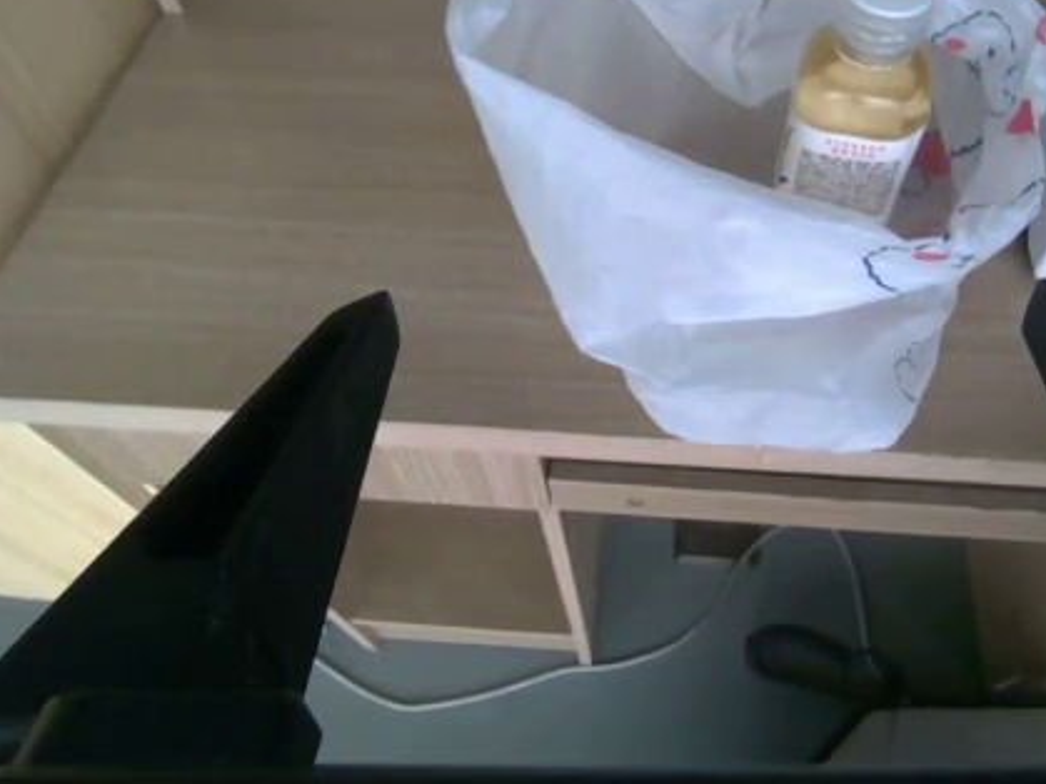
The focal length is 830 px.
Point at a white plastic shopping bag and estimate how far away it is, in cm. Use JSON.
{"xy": [657, 210], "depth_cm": 31.1}
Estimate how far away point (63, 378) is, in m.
0.439
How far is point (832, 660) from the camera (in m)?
1.028
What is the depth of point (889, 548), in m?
1.121
